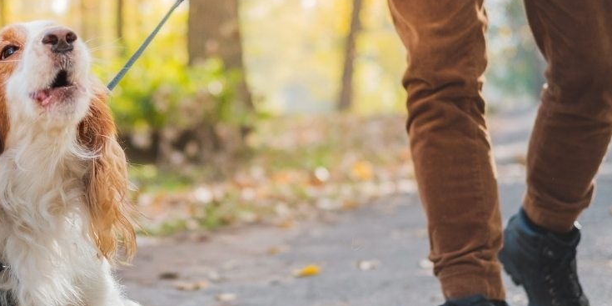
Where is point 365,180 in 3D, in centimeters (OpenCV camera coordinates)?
(68, 32, 1199)

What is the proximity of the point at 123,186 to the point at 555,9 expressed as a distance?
1.41m

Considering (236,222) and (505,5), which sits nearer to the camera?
(236,222)

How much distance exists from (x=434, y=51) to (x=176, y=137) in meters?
9.62

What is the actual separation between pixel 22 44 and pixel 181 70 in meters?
10.2

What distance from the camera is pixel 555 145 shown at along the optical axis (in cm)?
343

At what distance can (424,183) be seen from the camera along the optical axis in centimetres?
320

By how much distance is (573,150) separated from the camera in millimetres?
3405

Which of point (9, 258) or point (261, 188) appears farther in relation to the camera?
point (261, 188)

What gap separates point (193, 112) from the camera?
12.4 meters

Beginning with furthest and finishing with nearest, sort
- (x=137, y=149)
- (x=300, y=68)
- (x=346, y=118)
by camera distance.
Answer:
(x=300, y=68), (x=346, y=118), (x=137, y=149)

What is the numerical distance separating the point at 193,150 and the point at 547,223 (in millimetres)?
9352

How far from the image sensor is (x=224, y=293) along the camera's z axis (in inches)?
214

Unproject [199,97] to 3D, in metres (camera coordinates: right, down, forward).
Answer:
(-1.31, -0.68, 12.40)

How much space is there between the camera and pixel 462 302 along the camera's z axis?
10.2 feet

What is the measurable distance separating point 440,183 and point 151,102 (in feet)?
31.7

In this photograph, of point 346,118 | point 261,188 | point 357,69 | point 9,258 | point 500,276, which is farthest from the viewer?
point 357,69

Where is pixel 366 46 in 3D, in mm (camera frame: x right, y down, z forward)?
(3132, -5572, 53836)

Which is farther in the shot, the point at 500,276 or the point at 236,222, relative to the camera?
the point at 236,222

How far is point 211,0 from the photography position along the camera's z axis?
47.7 feet

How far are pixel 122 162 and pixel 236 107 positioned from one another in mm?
10906

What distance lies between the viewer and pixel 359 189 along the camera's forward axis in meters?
11.0

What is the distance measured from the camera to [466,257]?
3118 millimetres
